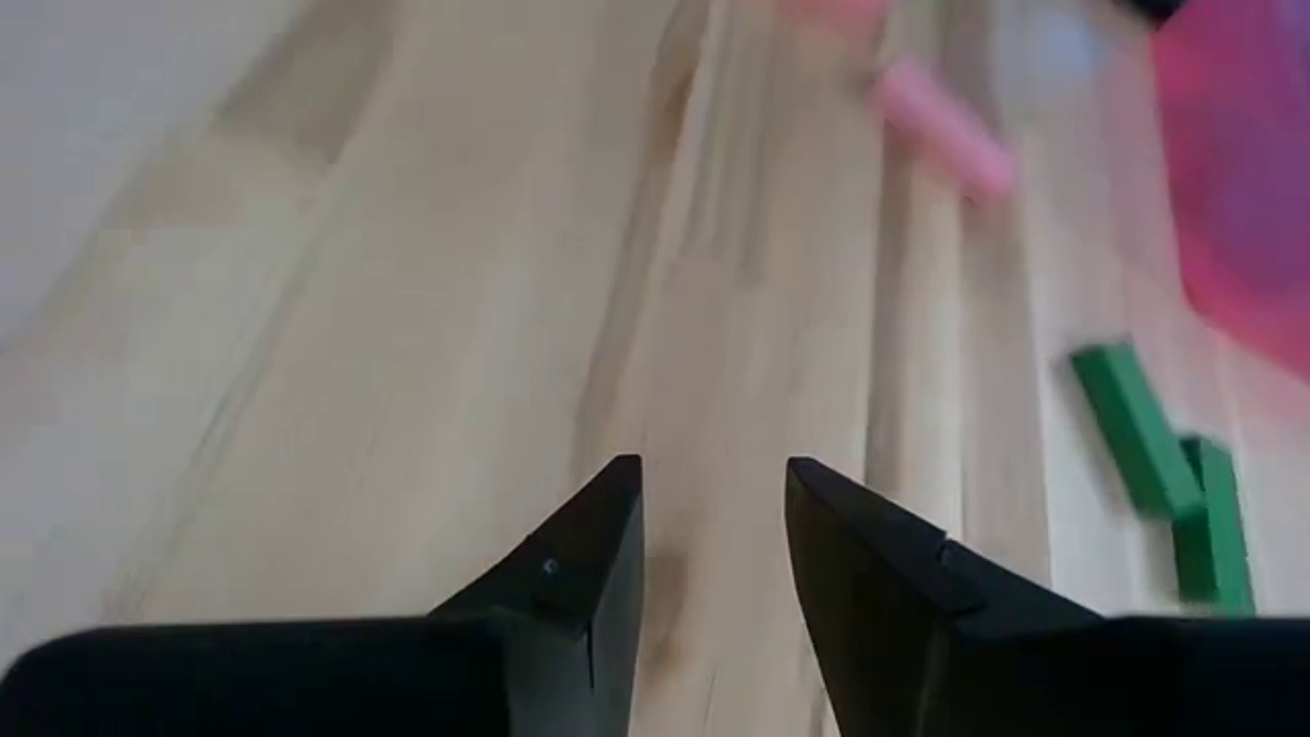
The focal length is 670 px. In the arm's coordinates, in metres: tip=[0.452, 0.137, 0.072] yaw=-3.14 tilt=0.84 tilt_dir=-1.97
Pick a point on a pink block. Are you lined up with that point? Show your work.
Pink block: pixel (922, 109)
Where the gripper would land if it went straight down: (591, 543)
Offset right in the image ≈ 0.131 m
Offset up in the image ≈ 0.184 m
Image right, in the arm's axes = (cos(yaw), sin(yaw)) = (cos(-3.14), sin(-3.14)) = (-1.000, -0.002)
Image up, in the arm's axes = (-sin(yaw), cos(yaw)) = (0.002, -1.000)
Move = offset right × image right + offset up × image up = 0.131 × (-1.000, -0.002) + 0.184 × (0.002, -1.000) = (-0.131, -0.184) m
Target = tip + move = (0.452, 0.137) + (-0.131, -0.184) = (0.321, -0.047) m
Distance to move = √((-0.131)² + (-0.184)²) = 0.226 m
Lined up (within 0.02 m)? 0.226 ≥ 0.02, so no
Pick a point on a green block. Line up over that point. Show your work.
Green block: pixel (1161, 484)
Where the gripper would land if it went straight down: (591, 543)
Offset right in the image ≈ 0.232 m
Offset up in the image ≈ 0.035 m
Image right, in the arm's axes = (cos(yaw), sin(yaw)) = (cos(-3.14), sin(-3.14)) = (-1.000, -0.002)
Image up, in the arm's axes = (-sin(yaw), cos(yaw)) = (0.002, -1.000)
Move = offset right × image right + offset up × image up = 0.232 × (-1.000, -0.002) + 0.035 × (0.002, -1.000) = (-0.232, -0.035) m
Target = tip + move = (0.452, 0.137) + (-0.232, -0.035) = (0.220, 0.102) m
Distance to move = √((-0.232)² + (-0.035)²) = 0.235 m
Lined up before moving (within 0.02 m)? 0.235 ≥ 0.02, so no
